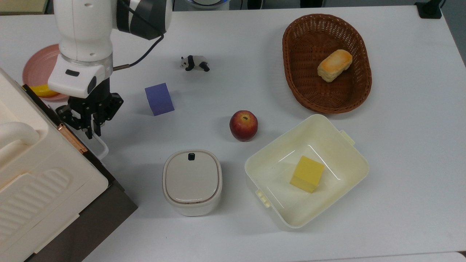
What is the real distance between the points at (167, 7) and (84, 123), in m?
0.298
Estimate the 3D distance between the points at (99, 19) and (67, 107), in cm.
21.6
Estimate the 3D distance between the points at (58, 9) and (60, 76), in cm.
10.7
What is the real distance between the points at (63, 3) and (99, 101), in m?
0.200
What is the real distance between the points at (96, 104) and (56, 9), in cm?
21.6
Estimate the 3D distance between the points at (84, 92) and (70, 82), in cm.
2.8
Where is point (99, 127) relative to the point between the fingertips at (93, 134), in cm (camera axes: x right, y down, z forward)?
2.2, -1.5, -1.7
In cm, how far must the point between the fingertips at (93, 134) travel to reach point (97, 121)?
4.6
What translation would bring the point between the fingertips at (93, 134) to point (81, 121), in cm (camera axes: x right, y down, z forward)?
-0.3, -2.7, -5.0
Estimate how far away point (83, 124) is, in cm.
68.6
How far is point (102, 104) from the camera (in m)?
0.663
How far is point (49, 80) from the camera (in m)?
0.530
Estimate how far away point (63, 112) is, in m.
0.634
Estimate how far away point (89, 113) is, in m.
0.661
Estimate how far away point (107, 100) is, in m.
0.675
